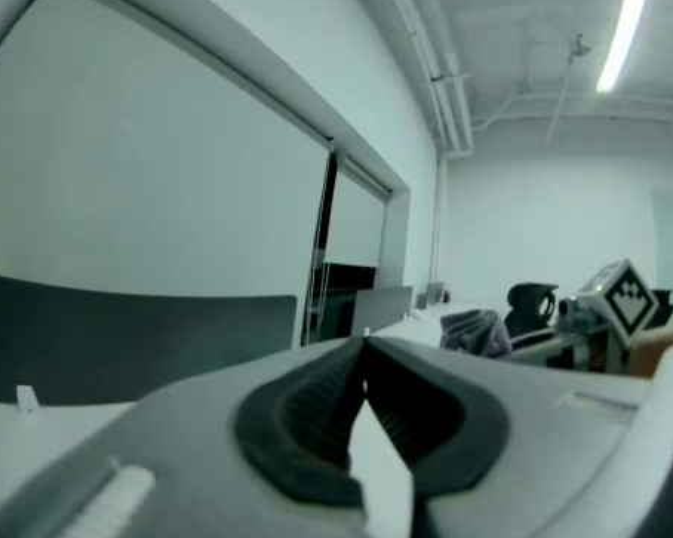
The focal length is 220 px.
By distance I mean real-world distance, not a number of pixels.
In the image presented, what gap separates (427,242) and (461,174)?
121.1 centimetres

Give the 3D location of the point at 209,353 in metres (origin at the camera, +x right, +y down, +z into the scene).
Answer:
(-0.320, 0.222, 0.532)

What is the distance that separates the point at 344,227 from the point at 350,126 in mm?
592

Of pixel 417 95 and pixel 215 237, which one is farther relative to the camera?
pixel 417 95

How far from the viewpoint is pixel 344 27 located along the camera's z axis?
758mm

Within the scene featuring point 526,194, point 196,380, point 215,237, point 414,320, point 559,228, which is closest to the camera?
point 196,380

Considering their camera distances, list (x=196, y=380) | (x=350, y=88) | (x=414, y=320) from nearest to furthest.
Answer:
(x=196, y=380), (x=350, y=88), (x=414, y=320)

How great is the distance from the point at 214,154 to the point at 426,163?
2.07 meters

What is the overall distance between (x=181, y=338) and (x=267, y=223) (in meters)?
0.51

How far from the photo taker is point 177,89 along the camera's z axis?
463mm

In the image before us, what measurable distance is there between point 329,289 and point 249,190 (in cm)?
74.4

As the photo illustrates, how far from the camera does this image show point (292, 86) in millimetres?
689

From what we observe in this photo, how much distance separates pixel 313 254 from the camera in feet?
3.54

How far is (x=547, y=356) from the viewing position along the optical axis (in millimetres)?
156

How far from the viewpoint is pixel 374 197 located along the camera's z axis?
1597 mm

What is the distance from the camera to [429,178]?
7.405 ft

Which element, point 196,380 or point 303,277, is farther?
point 303,277

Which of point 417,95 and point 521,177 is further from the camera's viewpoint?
point 521,177

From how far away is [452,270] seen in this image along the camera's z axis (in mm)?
2679

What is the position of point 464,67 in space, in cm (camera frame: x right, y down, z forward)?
(147.7, -229.0, 169.5)

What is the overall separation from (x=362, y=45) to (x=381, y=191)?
1035mm

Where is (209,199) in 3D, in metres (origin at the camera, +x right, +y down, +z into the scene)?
(-0.408, -0.209, 0.643)

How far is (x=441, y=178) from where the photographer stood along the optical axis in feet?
8.30
